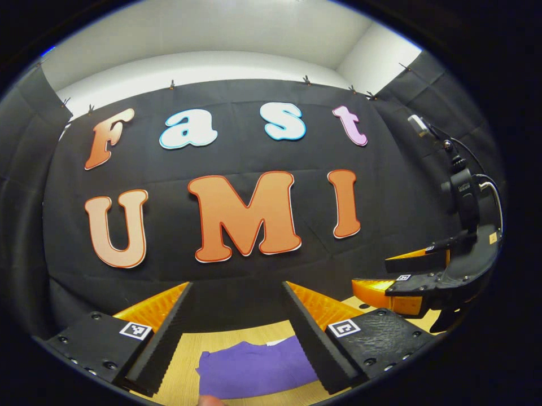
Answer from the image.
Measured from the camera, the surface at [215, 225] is 56.7 centimetres away.
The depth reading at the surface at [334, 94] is 93.4 centimetres.
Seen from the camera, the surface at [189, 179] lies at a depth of 58.3 centimetres.
